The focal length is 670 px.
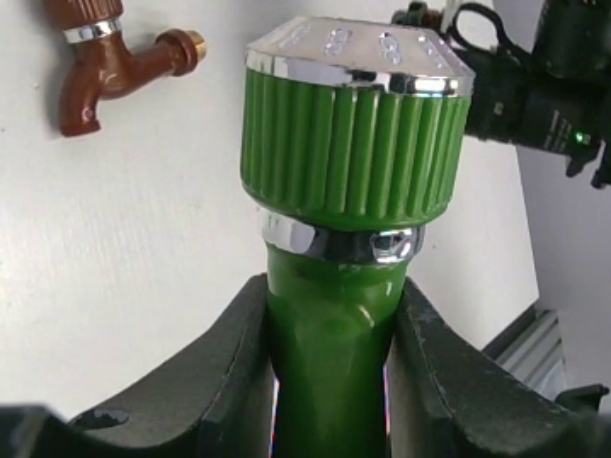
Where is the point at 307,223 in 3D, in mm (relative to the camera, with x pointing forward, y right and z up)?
(105, 0, 1)

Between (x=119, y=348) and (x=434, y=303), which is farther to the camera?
(x=434, y=303)

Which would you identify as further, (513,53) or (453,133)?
(513,53)

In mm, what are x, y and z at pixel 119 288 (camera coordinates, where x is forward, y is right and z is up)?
(372, -101, -32)

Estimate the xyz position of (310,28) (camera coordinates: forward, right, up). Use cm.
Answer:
(10.5, 0.1, 3.2)

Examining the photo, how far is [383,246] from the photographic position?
0.106 metres

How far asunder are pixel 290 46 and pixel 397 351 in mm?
52

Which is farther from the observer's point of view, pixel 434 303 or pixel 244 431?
pixel 434 303

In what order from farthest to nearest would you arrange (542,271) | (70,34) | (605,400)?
(542,271) > (605,400) > (70,34)

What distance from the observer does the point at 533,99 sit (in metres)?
0.410

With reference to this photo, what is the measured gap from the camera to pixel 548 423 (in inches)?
2.75

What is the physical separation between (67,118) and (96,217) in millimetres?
55

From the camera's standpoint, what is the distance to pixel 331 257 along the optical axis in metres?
0.106

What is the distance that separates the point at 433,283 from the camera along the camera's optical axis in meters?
0.662

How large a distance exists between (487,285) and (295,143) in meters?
0.704

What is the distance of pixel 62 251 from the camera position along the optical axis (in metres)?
0.347

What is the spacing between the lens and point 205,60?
1.433 feet

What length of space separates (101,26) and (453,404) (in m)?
0.314

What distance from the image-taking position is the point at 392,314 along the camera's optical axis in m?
0.117

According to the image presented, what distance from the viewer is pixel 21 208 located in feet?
1.086

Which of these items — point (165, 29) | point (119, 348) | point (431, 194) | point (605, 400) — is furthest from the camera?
point (605, 400)

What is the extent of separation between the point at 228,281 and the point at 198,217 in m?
0.048

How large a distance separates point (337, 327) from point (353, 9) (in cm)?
51.9
